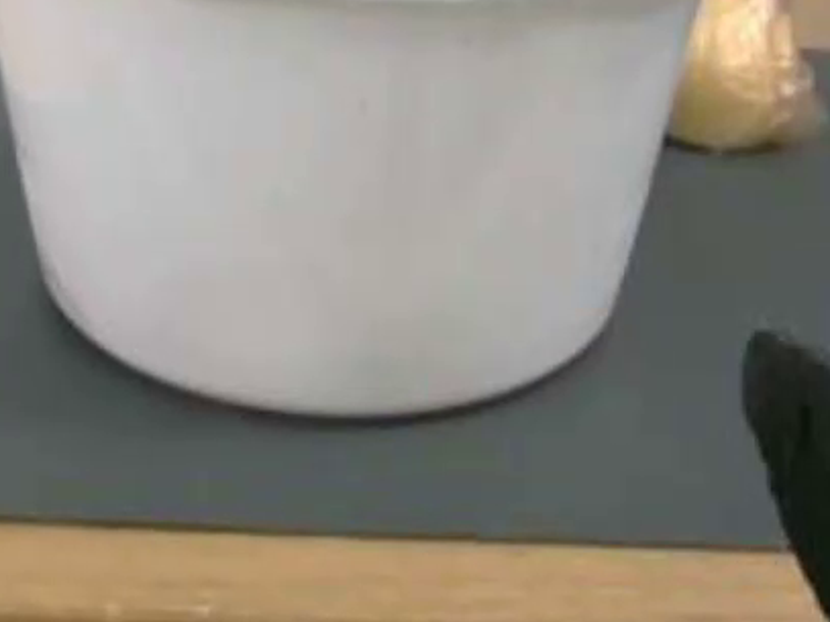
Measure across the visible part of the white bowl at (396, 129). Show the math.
True size ≈ 18.0 cm
Endpoints: (10, 117), (662, 138)
Size in pixels = √((662 − 10)² + (138 − 117)²) = 652 px
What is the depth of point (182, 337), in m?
0.27
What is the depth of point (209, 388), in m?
0.27
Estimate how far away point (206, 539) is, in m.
0.24
